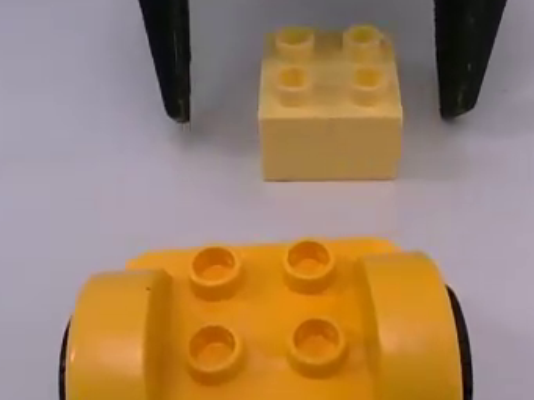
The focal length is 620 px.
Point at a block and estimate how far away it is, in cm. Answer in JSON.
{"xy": [329, 96], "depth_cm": 13.8}
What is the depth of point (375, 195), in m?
0.146
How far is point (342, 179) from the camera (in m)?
0.149
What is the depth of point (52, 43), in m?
0.189
